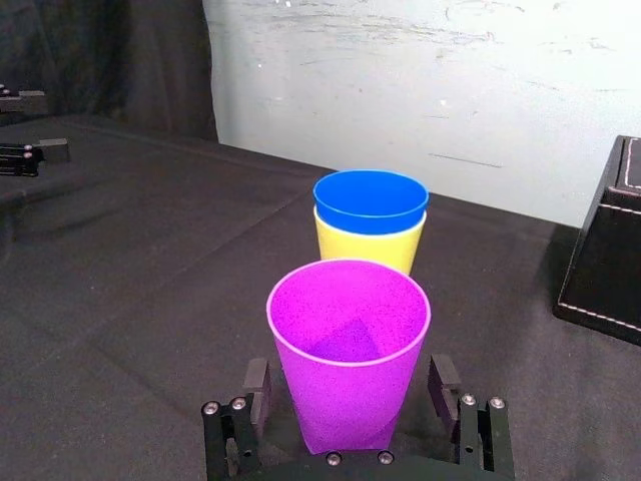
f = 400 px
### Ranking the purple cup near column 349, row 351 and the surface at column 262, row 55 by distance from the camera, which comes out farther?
the surface at column 262, row 55

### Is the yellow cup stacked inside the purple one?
No, it stands behind it.

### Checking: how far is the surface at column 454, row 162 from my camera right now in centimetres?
approx. 67.0 centimeters

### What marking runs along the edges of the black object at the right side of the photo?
A line of white stitching.

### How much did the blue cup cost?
The photo can't tell me that.

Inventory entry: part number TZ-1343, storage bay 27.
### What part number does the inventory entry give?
TZ-1343

